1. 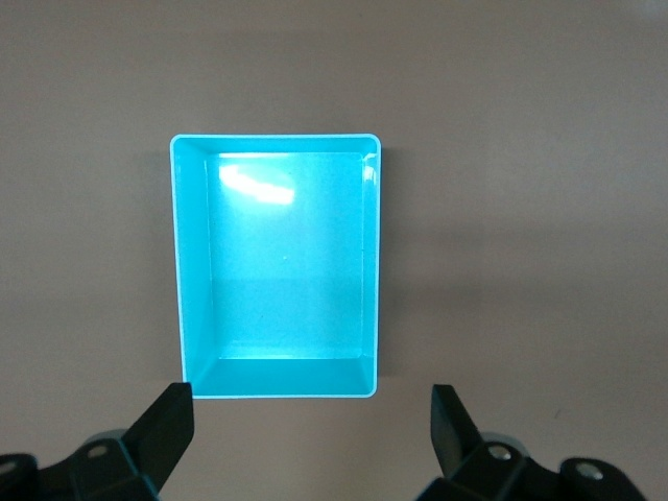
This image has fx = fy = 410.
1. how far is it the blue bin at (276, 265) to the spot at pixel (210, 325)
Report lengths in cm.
about 12.7 cm
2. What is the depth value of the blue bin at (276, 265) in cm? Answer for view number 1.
about 58.4 cm
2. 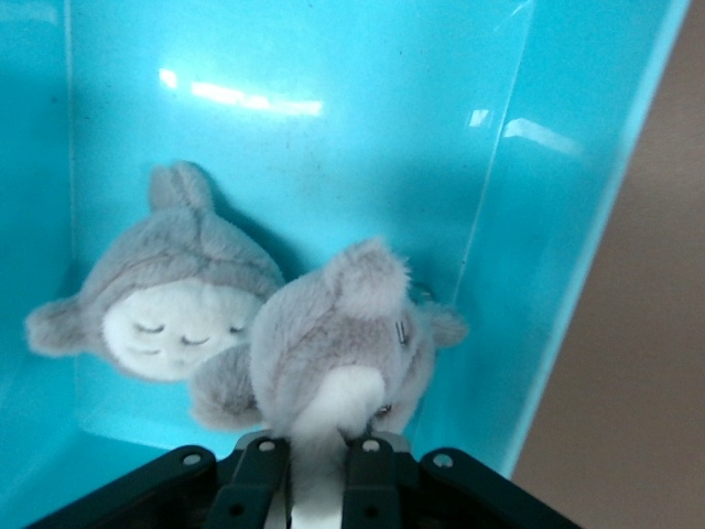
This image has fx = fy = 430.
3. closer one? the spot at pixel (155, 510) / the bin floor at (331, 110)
the spot at pixel (155, 510)
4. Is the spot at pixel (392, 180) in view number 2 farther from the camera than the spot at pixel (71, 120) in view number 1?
no
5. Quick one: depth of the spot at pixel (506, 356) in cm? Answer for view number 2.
about 17.2 cm
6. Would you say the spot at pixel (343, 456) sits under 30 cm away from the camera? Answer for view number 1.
no
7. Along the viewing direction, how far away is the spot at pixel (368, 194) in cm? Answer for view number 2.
about 22.8 cm
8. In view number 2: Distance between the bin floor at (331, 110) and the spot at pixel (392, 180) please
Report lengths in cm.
about 4.7 cm
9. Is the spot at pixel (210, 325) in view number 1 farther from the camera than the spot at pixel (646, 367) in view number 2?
yes
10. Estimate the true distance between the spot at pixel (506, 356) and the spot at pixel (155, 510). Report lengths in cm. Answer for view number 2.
about 13.1 cm
